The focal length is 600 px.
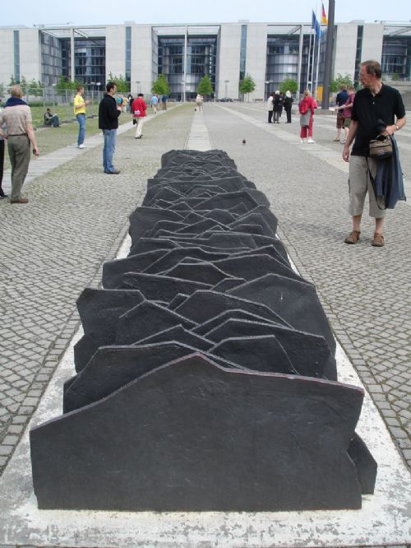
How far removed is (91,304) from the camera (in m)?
3.12

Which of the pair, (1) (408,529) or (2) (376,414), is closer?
(1) (408,529)

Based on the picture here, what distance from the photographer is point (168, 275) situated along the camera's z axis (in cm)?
346

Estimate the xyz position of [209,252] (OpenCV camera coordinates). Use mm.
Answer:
(23, -137, 3797)

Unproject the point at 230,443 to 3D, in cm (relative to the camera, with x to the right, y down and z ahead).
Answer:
(10, 66, 234)

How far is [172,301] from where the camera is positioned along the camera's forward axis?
3064 millimetres

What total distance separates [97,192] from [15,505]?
9110mm

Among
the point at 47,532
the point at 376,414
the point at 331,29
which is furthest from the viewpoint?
the point at 331,29

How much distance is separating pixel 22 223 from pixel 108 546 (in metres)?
6.86

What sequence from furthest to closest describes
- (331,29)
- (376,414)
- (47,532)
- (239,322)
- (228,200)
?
(331,29) > (228,200) > (376,414) > (239,322) > (47,532)

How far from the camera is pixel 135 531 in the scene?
228cm

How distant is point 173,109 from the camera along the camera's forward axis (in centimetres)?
6769

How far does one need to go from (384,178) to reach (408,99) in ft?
176

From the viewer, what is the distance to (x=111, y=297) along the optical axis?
3.07 metres

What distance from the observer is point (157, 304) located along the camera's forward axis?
118 inches

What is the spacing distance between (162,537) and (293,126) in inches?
1236

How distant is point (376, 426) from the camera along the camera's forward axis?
3.09 meters

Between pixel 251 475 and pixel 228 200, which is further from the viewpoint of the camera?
pixel 228 200

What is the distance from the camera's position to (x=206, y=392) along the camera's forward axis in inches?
90.2

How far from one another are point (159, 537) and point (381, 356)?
234cm

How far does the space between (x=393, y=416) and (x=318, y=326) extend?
2.06ft

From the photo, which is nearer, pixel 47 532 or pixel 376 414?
pixel 47 532

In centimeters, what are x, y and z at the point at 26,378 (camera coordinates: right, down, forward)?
(-109, 64, 369)
